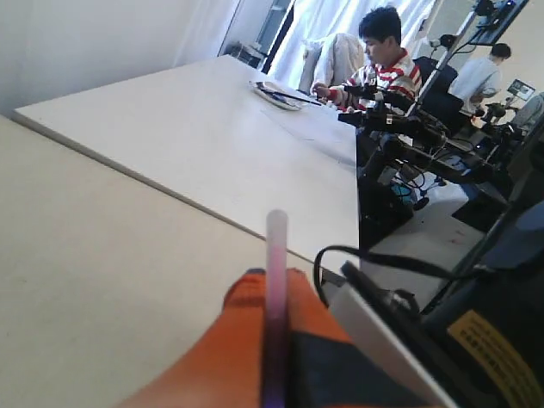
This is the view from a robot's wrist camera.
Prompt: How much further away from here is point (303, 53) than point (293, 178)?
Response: Roughly 160 cm farther from the camera.

